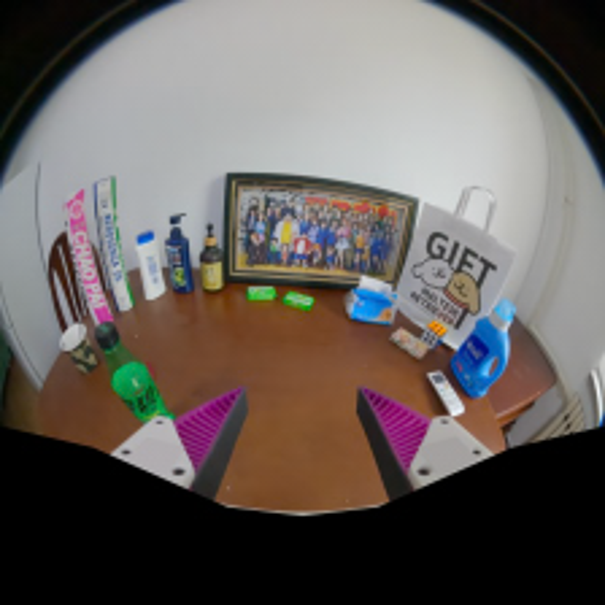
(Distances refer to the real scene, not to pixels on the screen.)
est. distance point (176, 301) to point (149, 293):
9.8 cm
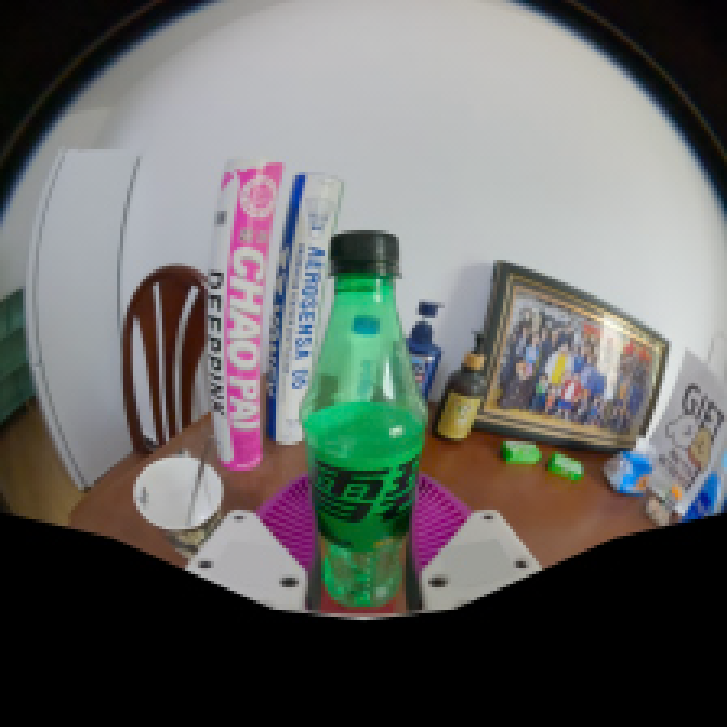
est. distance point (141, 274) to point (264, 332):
60.1 cm
